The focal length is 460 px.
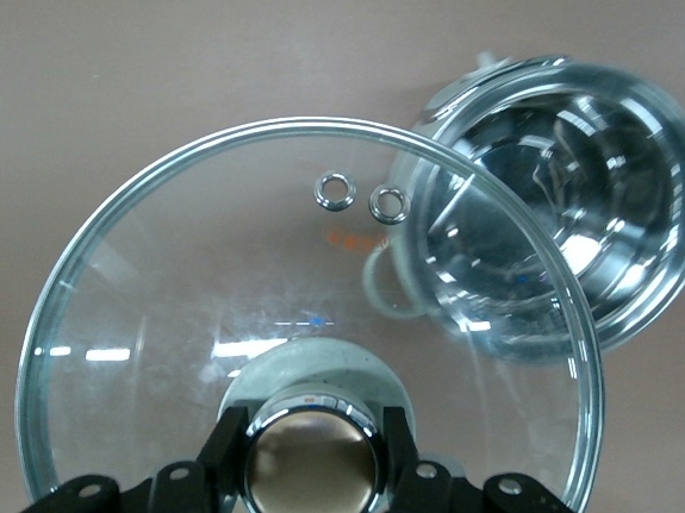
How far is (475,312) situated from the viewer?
0.707 feet

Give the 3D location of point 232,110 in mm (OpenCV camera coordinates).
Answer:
(-110, -147, 461)

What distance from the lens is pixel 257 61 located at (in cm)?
45.0

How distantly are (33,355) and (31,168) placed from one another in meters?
0.37

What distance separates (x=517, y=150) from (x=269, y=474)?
35.9 centimetres

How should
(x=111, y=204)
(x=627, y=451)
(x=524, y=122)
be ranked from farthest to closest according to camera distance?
(x=627, y=451)
(x=524, y=122)
(x=111, y=204)

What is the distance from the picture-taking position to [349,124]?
7.59 inches

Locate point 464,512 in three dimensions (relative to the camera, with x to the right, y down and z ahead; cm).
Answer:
(2.8, 5.9, 10.6)

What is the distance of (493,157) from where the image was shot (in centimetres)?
40.7

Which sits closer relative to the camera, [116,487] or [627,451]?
[116,487]

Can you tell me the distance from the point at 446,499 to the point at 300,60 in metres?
0.43

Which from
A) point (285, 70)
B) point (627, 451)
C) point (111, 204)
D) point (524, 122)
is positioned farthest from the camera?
point (627, 451)

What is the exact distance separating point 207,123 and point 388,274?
1.064 feet

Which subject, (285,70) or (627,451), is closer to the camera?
(285,70)

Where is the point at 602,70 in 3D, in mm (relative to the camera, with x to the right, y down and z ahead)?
(188, -134, 330)

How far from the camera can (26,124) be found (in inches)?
18.29

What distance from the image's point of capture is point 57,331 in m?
0.19

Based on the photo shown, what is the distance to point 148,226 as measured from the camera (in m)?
0.20

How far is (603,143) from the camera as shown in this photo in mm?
380

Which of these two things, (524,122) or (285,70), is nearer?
(524,122)

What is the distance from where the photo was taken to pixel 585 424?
207 millimetres

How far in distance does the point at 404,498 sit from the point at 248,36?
44.7 centimetres

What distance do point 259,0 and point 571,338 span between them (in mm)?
406
